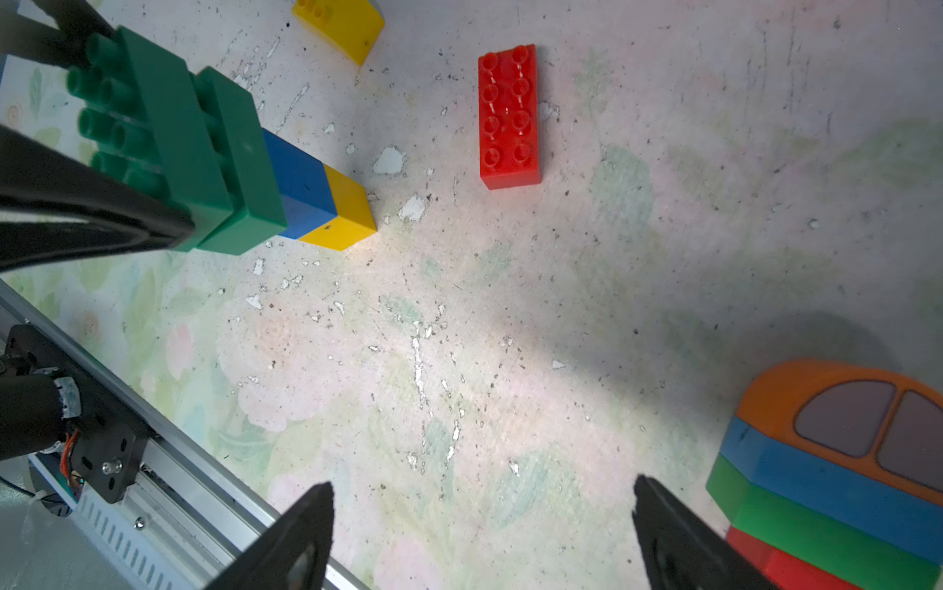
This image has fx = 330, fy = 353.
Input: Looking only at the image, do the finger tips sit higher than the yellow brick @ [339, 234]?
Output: No.
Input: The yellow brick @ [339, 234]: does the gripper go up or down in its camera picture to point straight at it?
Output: Up.
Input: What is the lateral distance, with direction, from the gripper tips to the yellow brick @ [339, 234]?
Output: 86 millimeters left.
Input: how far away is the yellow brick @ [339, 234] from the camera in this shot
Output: 206 millimeters.
